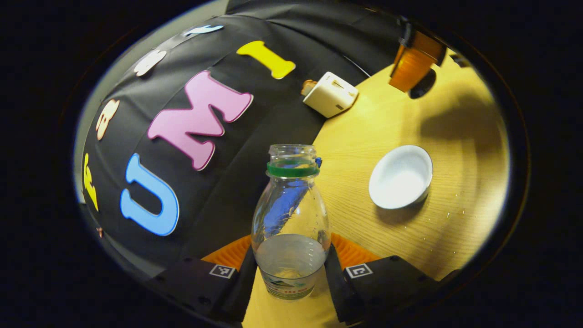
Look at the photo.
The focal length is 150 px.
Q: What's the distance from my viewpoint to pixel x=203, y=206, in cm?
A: 45.7 cm.
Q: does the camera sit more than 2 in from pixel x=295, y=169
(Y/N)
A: Y.
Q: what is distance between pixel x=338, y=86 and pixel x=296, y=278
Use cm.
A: 59.2 cm.
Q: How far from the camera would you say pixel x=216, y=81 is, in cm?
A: 42.3 cm.
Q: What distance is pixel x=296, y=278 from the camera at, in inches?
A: 3.1 in.
